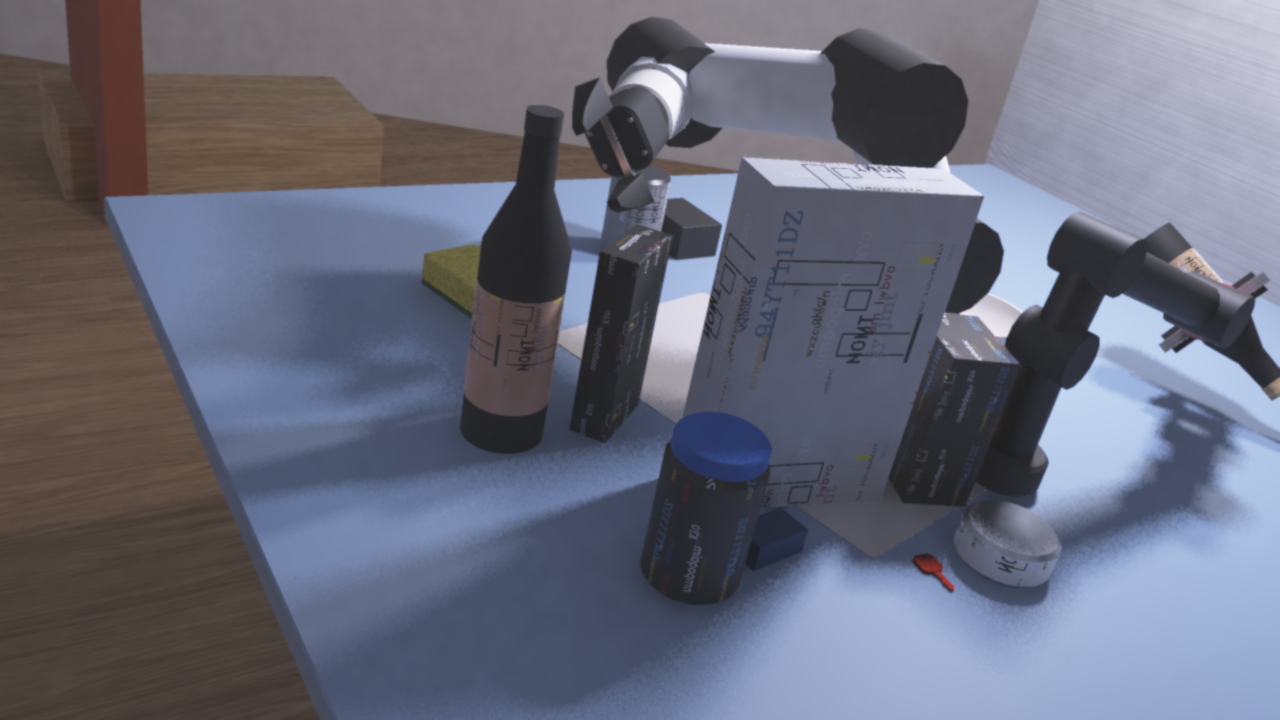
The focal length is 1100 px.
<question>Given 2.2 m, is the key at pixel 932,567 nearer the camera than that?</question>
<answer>yes</answer>
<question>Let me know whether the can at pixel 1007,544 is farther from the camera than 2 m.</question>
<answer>no</answer>
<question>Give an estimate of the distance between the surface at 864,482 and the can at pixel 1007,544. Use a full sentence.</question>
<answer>A string stretched from the surface at 864,482 to the can at pixel 1007,544 would measure 0.134 m.</answer>
